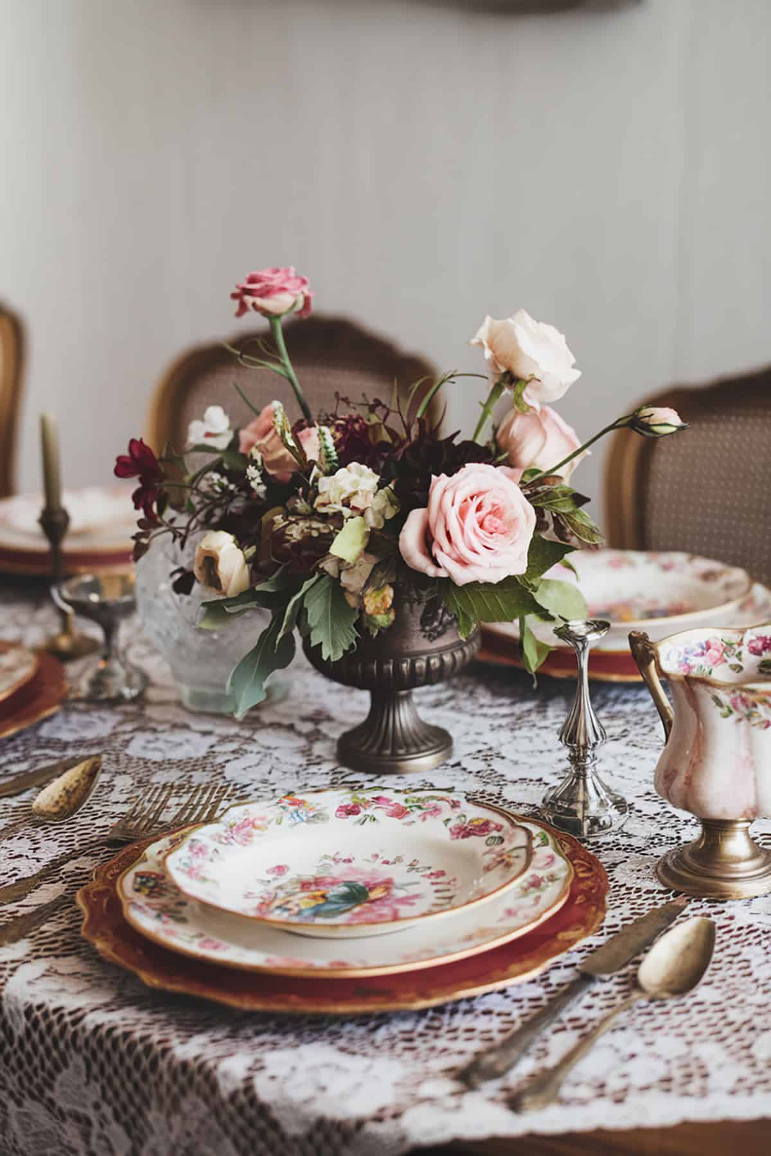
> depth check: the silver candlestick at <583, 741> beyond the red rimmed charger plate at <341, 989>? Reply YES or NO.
YES.
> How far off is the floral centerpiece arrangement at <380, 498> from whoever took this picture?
Seen from the camera, the floral centerpiece arrangement at <380, 498> lies at a depth of 1.31m.
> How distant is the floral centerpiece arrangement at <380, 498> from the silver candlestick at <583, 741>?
The silver candlestick at <583, 741> and the floral centerpiece arrangement at <380, 498> are 0.22m apart.
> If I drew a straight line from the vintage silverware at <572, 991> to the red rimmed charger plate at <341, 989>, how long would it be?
The distance separating the vintage silverware at <572, 991> and the red rimmed charger plate at <341, 989> is roughly 0.13m.
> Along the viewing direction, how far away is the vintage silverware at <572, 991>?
Looking through the camera, the vintage silverware at <572, 991> is about 1.08m away.
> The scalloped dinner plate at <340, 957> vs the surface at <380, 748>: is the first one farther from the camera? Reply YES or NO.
NO.
